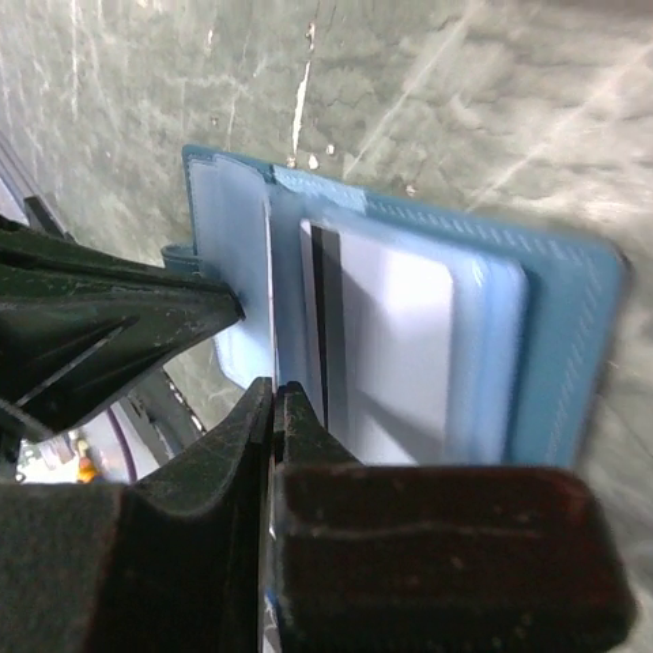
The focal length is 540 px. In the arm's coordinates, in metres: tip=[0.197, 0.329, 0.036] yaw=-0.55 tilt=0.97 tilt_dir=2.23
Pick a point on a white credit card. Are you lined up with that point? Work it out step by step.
White credit card: at (378, 299)
Where the gripper would land if it went straight down: (337, 360)
Gap right in the picture ≈ 0.013 m
Gap up in the picture ≈ 0.027 m
Picture right, in the arm's axes = (cos(yaw), sin(yaw)) = (cos(-0.55), sin(-0.55)) = (0.853, -0.523)
Picture up, in the arm's axes = (-sin(yaw), cos(yaw)) = (0.523, 0.853)
Move = gap right × picture right + gap up × picture up = 0.013 × (0.853, -0.523) + 0.027 × (0.523, 0.853) = (0.025, 0.016) m
Target = tip + move = (0.197, 0.329) + (0.025, 0.016) = (0.222, 0.345) m
Distance to move = √(0.025² + 0.016²) = 0.030 m
Lined up (within 0.02 m)? 0.030 ≥ 0.02, so no
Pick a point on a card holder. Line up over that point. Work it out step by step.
Card holder: at (572, 272)
Where the gripper would land if it went straight down: (337, 360)
Gap right in the picture ≈ 0.054 m
Gap up in the picture ≈ 0.051 m
Picture right, in the arm's axes = (cos(yaw), sin(yaw)) = (cos(-0.55), sin(-0.55)) = (0.853, -0.523)
Picture up, in the arm's axes = (-sin(yaw), cos(yaw)) = (0.523, 0.853)
Move = gap right × picture right + gap up × picture up = 0.054 × (0.853, -0.523) + 0.051 × (0.523, 0.853) = (0.073, 0.015) m
Target = tip + move = (0.197, 0.329) + (0.073, 0.015) = (0.270, 0.344) m
Distance to move = √(0.073² + 0.015²) = 0.075 m
Lined up already (within 0.02 m)? 0.075 ≥ 0.02, so no
